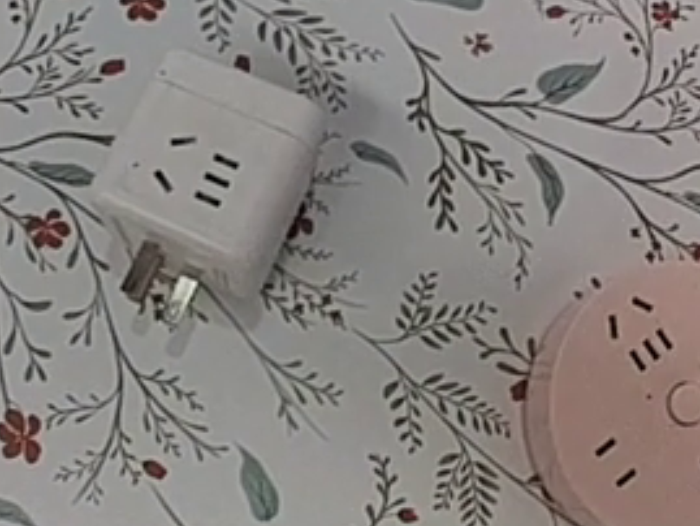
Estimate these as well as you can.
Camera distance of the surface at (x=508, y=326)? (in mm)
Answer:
315 mm
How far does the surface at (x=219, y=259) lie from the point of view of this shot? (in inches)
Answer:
10.2 in
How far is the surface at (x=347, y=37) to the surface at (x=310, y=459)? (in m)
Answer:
0.158 m
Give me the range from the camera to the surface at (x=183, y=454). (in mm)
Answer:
293 mm
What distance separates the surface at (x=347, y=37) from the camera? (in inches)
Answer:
13.2 in
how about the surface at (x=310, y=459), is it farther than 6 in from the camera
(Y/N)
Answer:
Y
